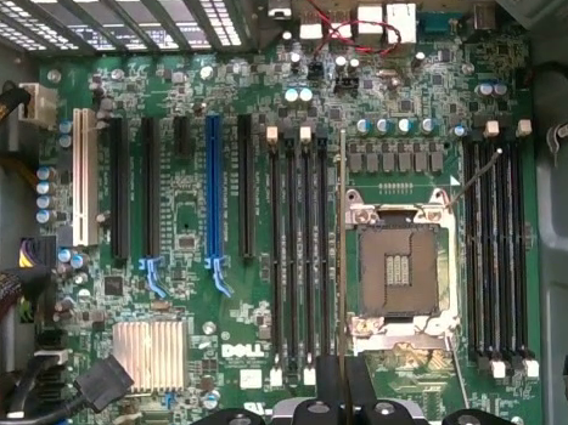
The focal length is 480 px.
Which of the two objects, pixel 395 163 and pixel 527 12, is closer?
pixel 527 12

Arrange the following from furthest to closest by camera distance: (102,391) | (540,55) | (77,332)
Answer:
1. (77,332)
2. (540,55)
3. (102,391)

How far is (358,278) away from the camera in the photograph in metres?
0.309

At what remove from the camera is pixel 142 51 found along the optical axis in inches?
12.27

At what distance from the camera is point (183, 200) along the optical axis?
31.5 centimetres

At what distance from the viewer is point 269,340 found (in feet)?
1.027

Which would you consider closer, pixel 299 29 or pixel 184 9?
pixel 184 9

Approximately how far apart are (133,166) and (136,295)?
0.275ft

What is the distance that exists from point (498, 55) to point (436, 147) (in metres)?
0.075

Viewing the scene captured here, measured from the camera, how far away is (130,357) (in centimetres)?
30.8

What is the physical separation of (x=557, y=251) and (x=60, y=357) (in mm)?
316

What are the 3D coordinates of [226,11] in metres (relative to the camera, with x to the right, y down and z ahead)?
(-0.030, -0.105, 0.247)

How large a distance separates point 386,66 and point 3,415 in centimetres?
29.5

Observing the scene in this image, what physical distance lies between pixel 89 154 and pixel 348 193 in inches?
6.54

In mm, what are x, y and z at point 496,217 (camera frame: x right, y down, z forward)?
(137, 4, 302)

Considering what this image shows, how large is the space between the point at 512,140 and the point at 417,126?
0.059 meters

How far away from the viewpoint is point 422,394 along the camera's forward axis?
12.12 inches

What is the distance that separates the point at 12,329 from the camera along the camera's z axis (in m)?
0.308

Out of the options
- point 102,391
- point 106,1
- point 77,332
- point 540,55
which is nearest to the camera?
point 106,1

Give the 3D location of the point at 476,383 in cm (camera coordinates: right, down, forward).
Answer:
(12.4, 11.0, 30.6)

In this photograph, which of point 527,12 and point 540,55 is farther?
point 540,55

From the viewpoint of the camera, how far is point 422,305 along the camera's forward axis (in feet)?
1.003

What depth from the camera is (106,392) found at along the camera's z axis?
26.2 centimetres
